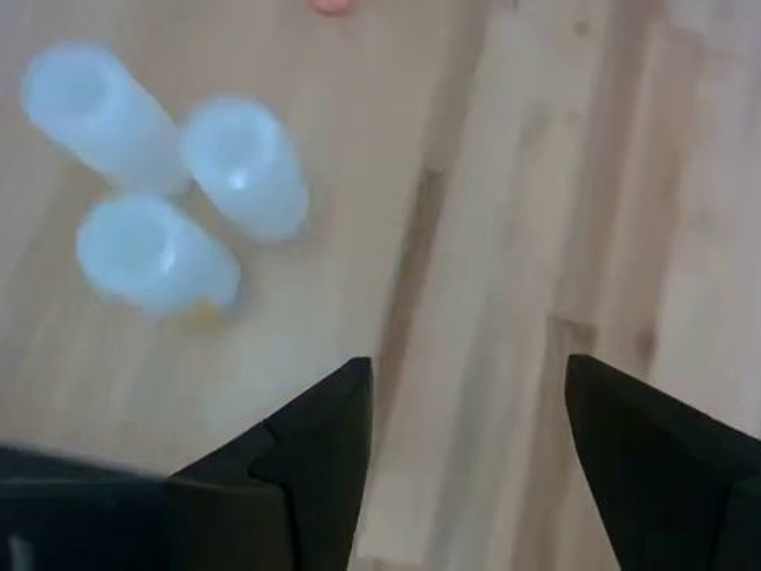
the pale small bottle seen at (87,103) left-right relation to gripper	left
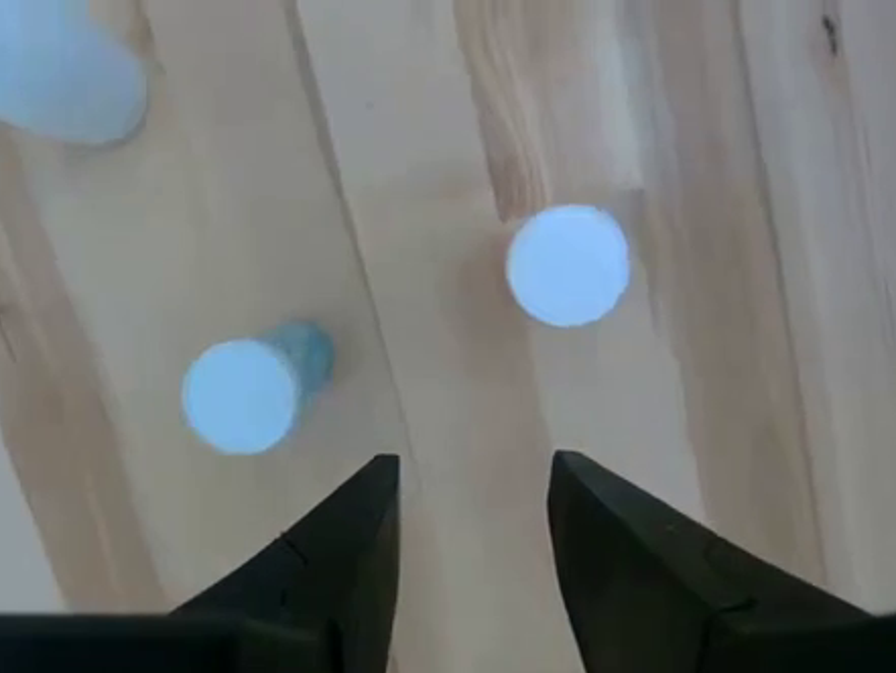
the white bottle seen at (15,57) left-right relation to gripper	left
